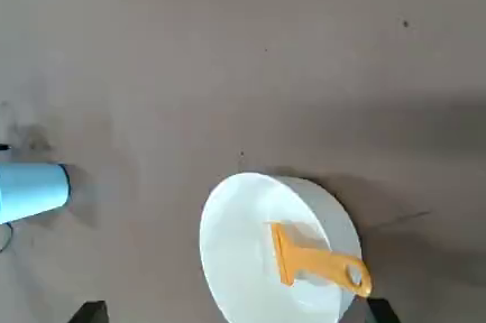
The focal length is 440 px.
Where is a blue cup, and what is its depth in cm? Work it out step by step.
Position in the image: (19, 190)
Endpoints: (25, 163), (25, 217)
Size in the image = 217 - 163 = 54 px
Real size ~ 6.5 cm
Distance = focal length * real size / size in the image = 440 * 6.5 / 54 = 53.0 cm
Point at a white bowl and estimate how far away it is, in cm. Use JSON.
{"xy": [289, 322], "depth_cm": 29.2}
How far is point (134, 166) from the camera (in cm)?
44.4
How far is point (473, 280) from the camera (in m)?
0.230
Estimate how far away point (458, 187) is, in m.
0.229
